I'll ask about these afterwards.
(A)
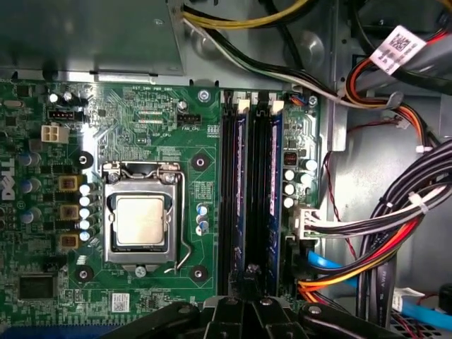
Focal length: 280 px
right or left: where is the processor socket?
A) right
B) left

B)

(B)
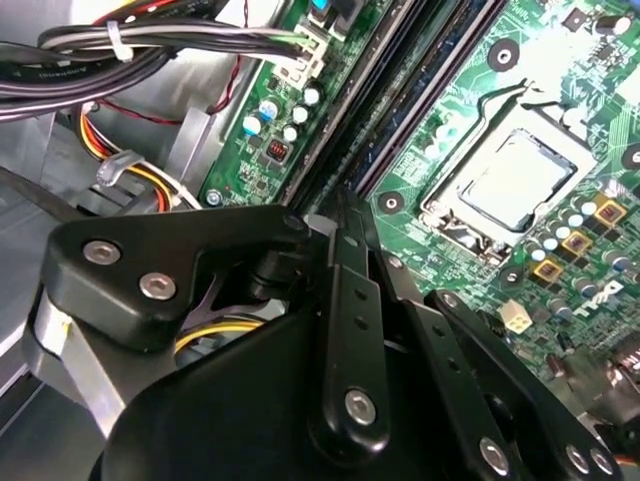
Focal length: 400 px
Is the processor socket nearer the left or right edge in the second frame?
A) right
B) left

A)

